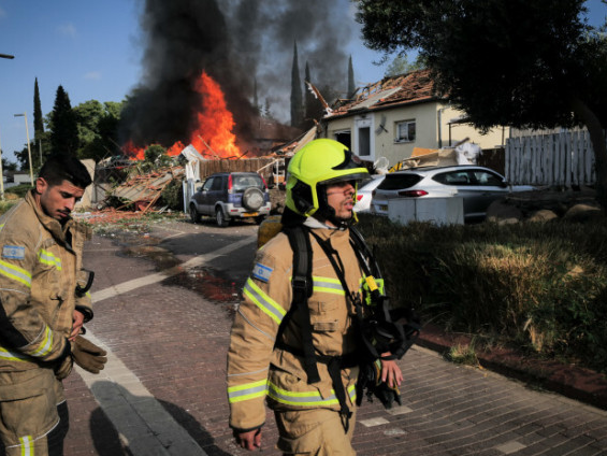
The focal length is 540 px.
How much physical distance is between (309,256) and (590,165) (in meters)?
12.3

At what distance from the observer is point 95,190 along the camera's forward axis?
109ft

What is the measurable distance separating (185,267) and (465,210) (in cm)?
653

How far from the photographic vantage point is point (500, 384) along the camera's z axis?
16.1 feet

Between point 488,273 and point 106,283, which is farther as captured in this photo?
point 106,283

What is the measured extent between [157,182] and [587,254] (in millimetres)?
23601

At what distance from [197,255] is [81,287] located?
994cm

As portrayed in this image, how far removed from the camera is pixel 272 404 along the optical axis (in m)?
2.31

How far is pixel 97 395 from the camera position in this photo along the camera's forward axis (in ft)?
15.1

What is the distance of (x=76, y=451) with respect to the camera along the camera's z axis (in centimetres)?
362

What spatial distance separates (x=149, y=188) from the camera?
2709 centimetres

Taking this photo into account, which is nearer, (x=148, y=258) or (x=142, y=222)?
(x=148, y=258)

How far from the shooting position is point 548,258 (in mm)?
6075

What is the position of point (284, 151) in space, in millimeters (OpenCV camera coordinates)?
(-1077, -4206, 29799)

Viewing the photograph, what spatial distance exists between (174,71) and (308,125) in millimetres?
10248

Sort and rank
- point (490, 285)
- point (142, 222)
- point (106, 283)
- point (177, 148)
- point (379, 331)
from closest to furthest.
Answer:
point (379, 331) < point (490, 285) < point (106, 283) < point (142, 222) < point (177, 148)

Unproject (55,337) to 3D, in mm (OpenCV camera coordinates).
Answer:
(-1170, 514, 2506)

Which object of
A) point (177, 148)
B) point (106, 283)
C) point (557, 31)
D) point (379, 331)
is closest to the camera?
point (379, 331)

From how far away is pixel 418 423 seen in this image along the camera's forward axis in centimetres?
418

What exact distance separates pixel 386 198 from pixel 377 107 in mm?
14015

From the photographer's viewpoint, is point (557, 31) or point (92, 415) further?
point (557, 31)

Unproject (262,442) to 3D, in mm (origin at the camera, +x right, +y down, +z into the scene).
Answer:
(-288, 1502, 3806)

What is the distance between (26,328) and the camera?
2316 mm
